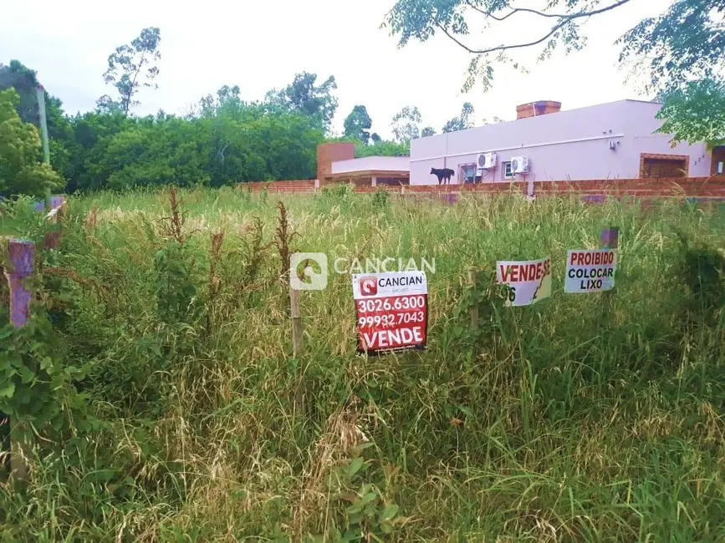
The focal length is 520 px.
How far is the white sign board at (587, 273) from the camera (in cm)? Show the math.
Opposite edges: (565, 270), (615, 270)
Real span ≈ 29.7 cm
Apparent span = 615 - 565 = 50 px
Depth = focal length · real span / apparent span = 520 · 29.7 / 50 = 308.9 cm
